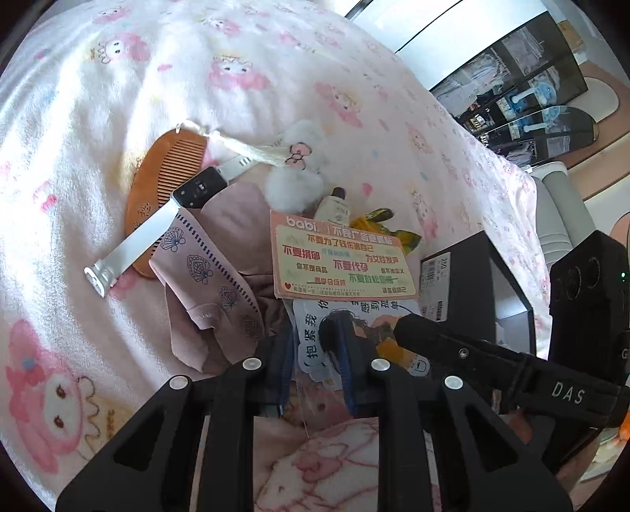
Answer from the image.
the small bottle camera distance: 215 millimeters
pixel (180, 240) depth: 137 millimeters
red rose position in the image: not in the image
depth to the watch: 157 millimeters
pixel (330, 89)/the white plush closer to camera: the white plush
